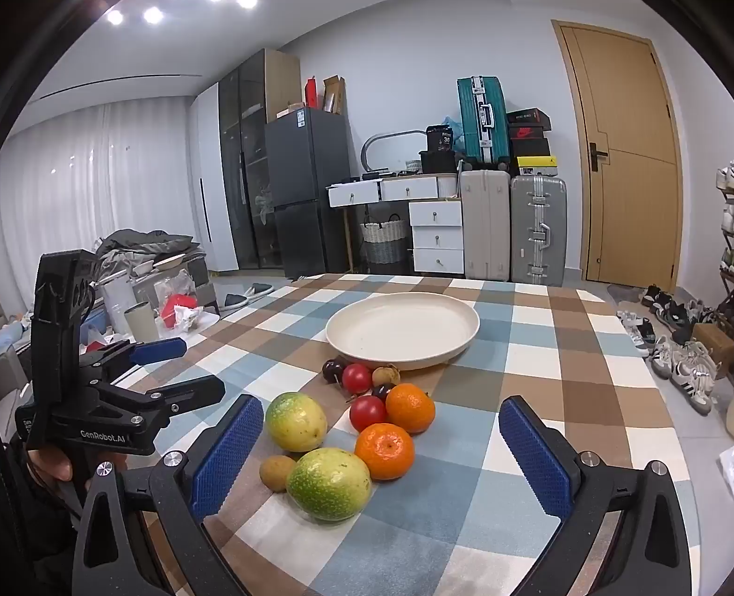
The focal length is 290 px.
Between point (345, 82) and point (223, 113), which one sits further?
point (223, 113)

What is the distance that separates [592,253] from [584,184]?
1.719 ft

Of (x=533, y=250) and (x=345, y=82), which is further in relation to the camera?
(x=345, y=82)

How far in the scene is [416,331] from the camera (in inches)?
14.78

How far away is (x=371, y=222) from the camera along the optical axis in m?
2.428

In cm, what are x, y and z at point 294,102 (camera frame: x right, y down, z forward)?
(-71.9, -188.8, 223.5)

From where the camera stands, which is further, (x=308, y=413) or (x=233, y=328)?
(x=233, y=328)

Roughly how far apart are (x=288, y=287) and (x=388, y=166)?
6.138ft

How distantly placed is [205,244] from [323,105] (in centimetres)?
220.0

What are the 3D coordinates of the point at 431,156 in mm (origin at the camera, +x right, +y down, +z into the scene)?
(398, -907, 1632)

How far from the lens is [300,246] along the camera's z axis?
2.355 meters

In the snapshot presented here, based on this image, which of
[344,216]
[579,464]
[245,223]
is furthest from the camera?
[245,223]

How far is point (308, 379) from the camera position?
1.000ft

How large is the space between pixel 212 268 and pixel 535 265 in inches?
136.97

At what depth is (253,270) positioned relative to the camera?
291.1 centimetres

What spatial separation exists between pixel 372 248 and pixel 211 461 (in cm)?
201.0

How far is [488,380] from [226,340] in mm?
392

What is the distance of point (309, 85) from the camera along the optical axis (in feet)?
6.554

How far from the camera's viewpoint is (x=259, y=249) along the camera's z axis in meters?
2.754

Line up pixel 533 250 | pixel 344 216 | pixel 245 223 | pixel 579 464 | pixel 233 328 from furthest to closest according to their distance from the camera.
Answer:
pixel 245 223, pixel 344 216, pixel 533 250, pixel 233 328, pixel 579 464

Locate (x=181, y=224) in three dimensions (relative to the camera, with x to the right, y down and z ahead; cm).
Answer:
(-228.9, -94.1, 291.1)

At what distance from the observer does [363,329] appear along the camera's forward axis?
1.315ft

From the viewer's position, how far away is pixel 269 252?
2.699 m
